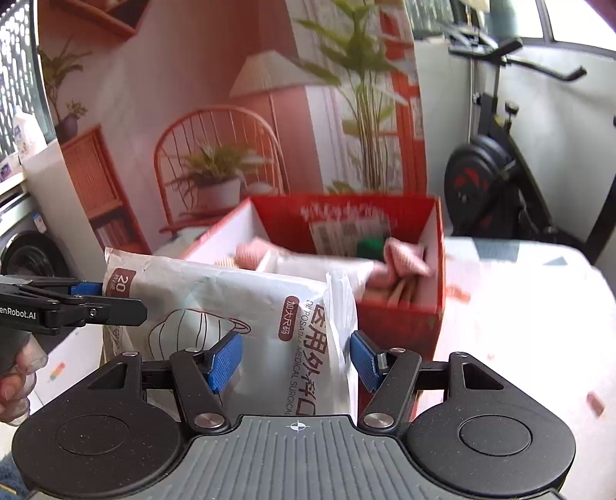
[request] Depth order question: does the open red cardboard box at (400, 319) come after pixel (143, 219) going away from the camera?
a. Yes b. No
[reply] b
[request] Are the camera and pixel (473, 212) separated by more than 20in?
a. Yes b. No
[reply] a
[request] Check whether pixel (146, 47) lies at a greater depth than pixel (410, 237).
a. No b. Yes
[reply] b
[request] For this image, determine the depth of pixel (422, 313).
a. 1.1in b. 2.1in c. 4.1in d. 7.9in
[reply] d
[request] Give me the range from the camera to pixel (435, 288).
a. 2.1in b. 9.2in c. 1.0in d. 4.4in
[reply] b
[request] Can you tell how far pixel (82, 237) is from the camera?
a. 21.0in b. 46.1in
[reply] b
